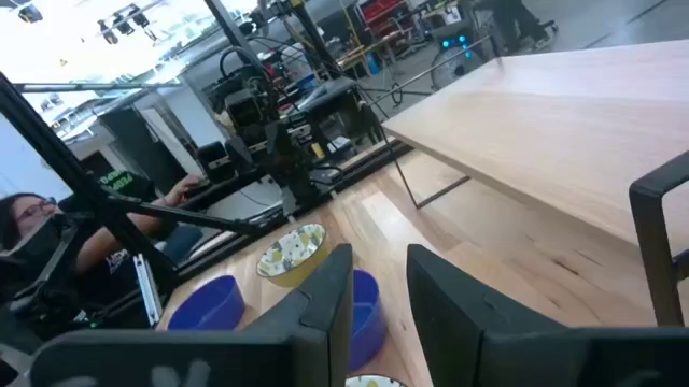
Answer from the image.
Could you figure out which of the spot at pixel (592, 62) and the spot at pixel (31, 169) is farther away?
the spot at pixel (31, 169)

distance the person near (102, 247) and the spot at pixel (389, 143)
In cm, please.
68.5 centimeters

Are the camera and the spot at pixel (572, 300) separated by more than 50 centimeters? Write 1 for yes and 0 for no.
0

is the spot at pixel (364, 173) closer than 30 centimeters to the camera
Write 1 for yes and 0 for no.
0

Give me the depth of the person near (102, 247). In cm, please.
77.6 centimeters

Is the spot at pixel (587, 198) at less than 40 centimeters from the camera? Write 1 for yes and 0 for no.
1

